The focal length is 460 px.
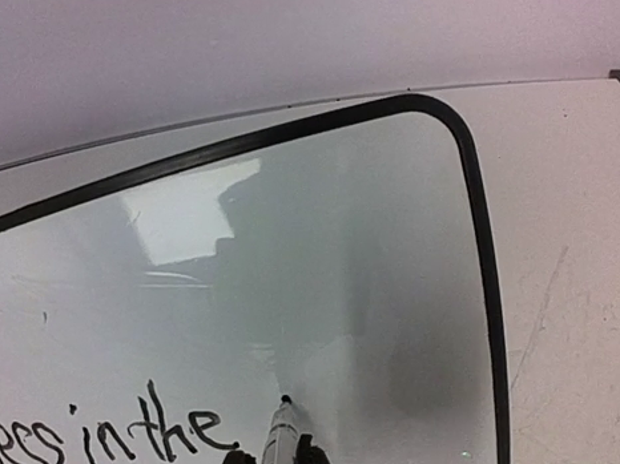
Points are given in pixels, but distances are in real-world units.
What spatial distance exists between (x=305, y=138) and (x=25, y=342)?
128mm

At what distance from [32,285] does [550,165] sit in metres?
0.411

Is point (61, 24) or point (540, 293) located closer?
point (540, 293)

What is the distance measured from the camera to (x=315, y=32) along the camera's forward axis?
51.6 centimetres

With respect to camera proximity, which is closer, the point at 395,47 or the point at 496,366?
the point at 496,366

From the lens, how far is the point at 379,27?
0.505 meters

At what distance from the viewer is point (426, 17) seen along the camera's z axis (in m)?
0.489

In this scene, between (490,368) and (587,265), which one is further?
(587,265)

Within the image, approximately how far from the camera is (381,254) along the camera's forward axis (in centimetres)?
14.6

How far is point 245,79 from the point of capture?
56.8 cm

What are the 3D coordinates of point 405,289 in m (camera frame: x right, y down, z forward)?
(0.031, 0.019, 0.148)

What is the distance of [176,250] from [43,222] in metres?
0.050

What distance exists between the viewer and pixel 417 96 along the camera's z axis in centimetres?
13.9

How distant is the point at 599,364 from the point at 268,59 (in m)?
0.486

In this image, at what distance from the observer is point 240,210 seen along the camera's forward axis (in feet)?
0.471

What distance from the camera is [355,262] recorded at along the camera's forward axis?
0.482 feet

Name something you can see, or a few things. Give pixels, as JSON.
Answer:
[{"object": "marker", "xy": [280, 444]}]

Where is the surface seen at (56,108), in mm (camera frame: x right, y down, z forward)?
(-383, -192, 610)
